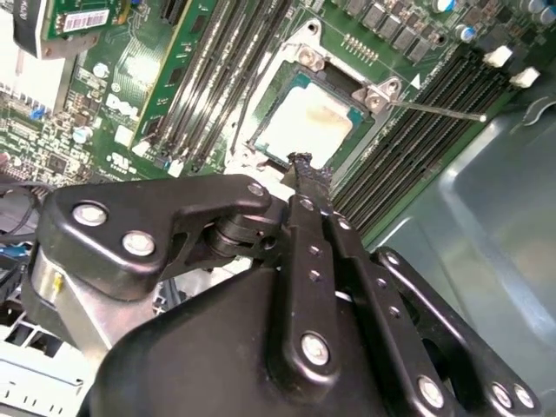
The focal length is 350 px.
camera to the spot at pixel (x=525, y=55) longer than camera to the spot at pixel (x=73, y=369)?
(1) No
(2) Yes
(1) No

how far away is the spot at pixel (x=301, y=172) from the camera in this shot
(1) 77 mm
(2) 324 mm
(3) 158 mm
(3) 158 mm

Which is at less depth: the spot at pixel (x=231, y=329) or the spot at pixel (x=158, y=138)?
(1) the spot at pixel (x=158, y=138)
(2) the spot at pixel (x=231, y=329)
(2) the spot at pixel (x=231, y=329)

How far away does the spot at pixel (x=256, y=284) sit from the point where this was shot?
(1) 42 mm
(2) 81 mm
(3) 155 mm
(2) 81 mm

